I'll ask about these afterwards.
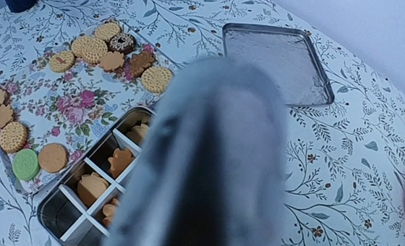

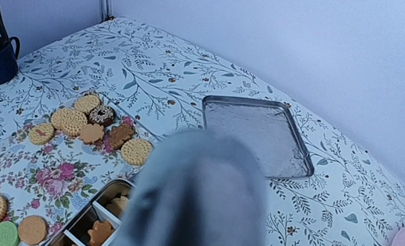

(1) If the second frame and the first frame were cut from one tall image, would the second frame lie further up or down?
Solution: up
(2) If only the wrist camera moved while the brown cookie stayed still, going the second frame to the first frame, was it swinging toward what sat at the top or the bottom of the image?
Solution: the bottom
